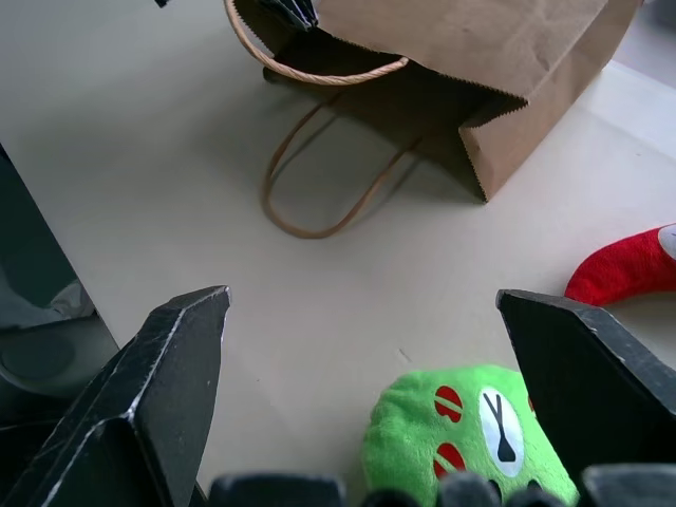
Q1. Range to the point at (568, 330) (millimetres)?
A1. Close to 76mm.

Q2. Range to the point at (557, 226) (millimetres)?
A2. Close to 235mm.

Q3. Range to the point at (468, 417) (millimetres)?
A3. Close to 150mm.

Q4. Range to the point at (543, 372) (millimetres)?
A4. Close to 85mm.

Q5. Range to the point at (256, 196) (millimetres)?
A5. Close to 272mm.

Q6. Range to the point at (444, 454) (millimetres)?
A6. Close to 144mm.

